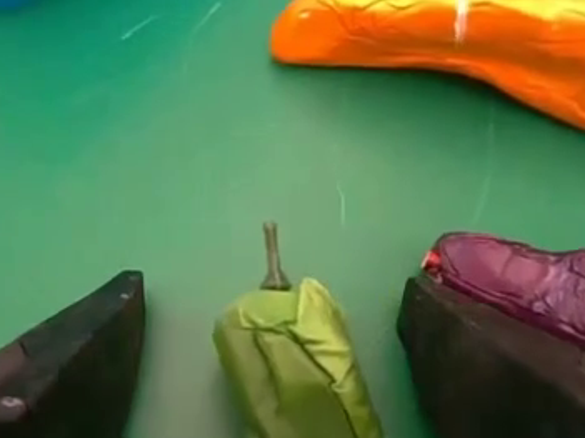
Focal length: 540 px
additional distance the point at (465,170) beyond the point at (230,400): 3.3 cm
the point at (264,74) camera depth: 14.4 cm
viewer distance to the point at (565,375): 7.3 cm
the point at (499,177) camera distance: 13.6 cm
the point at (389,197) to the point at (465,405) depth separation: 4.6 cm
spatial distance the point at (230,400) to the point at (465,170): 7.7 cm
